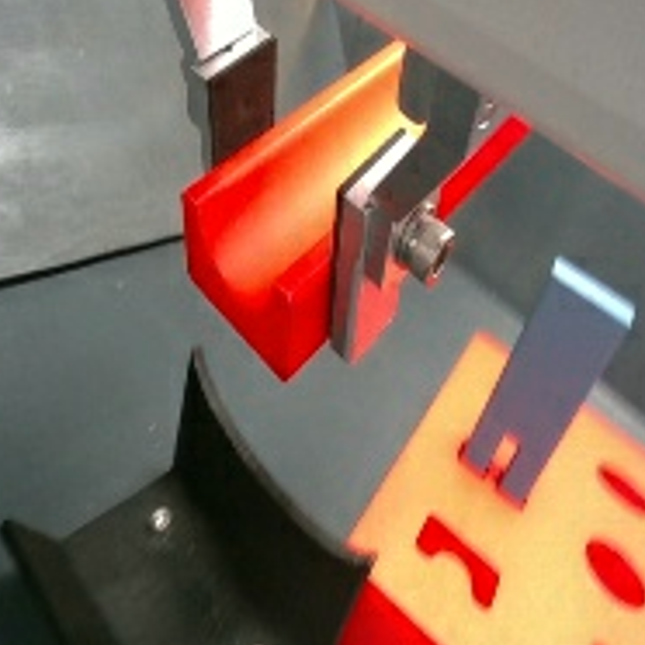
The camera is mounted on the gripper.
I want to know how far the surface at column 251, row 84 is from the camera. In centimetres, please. Roughly 15.6 cm
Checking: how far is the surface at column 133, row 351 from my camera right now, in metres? Roughly 0.367 m
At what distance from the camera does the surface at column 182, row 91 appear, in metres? Roughly 0.497 m
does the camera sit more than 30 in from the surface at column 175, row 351 No
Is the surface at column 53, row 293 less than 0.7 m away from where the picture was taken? Yes
